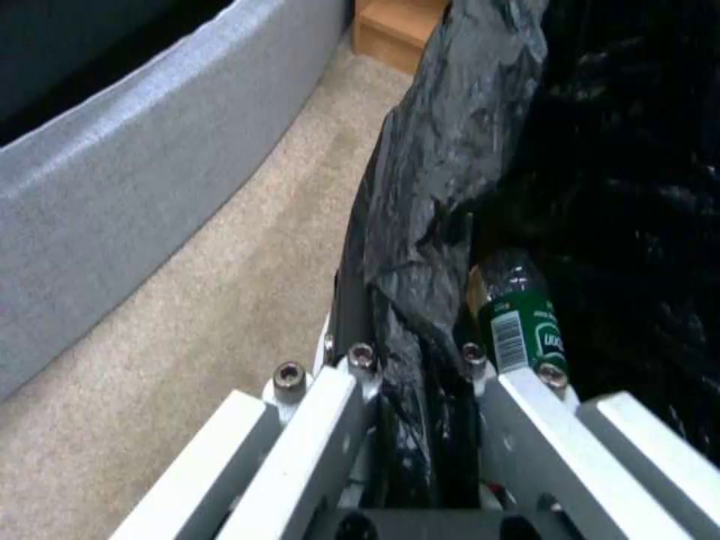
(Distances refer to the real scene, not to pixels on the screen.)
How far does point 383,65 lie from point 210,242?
1.566ft

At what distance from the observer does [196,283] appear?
1.670 ft

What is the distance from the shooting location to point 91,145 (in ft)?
1.23

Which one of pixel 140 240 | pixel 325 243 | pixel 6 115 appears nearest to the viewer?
pixel 6 115

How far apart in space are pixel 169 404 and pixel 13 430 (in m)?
0.16

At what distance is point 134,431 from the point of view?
41.2 centimetres

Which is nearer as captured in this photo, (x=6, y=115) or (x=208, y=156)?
(x=6, y=115)

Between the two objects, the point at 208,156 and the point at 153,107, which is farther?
the point at 208,156

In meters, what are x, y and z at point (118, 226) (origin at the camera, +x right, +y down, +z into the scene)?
(-0.292, -0.038, 0.435)

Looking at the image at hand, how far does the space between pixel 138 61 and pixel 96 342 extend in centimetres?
26.5

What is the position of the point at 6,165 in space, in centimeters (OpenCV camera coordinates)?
(-33.5, -7.3, 34.1)

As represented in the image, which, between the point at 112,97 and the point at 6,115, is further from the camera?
the point at 112,97

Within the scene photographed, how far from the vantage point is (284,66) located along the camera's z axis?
59.6 cm

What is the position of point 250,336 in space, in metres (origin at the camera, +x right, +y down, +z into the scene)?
(-0.145, 0.066, 0.479)

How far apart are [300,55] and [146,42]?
271 millimetres

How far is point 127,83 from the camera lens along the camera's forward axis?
1.344 ft

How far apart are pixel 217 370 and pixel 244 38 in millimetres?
334

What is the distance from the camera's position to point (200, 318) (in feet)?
1.59

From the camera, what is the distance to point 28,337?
402 mm

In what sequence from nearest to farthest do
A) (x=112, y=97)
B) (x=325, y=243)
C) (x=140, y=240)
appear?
(x=112, y=97) < (x=140, y=240) < (x=325, y=243)

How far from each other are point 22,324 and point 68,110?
0.18 m

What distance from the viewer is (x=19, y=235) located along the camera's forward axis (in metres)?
0.35

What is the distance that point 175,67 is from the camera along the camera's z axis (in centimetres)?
43.8
